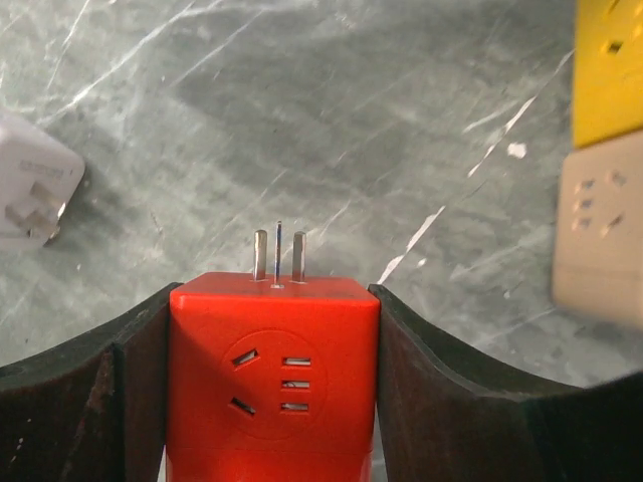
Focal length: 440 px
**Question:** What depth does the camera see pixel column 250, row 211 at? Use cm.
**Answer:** approx. 21 cm

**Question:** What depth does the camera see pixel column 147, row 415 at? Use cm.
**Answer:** approx. 10 cm

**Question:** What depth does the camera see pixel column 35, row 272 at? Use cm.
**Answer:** approx. 23 cm

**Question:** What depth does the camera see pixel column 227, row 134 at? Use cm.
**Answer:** approx. 21 cm

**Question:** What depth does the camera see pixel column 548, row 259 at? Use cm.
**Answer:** approx. 18 cm

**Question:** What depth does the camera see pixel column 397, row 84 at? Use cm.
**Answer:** approx. 20 cm

